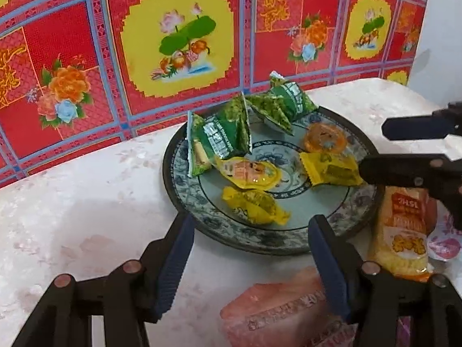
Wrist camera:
Input: wondering how long the yellow snack at column 256, row 206 is
In cm, please. Reply in plain English.
Output: Roughly 4.5 centimetres.
Input: check: width of the yellow snack at column 256, row 206 < 0.94 centimetres?
Output: No.
Input: Depth reading at the blue-patterned plate (cm)? Reply in plain English.
Output: It's about 16.1 centimetres away.
Input: Camera distance of the yellow snack at column 256, row 206 (cm)? Reply in plain English.
Output: Approximately 15.1 centimetres.
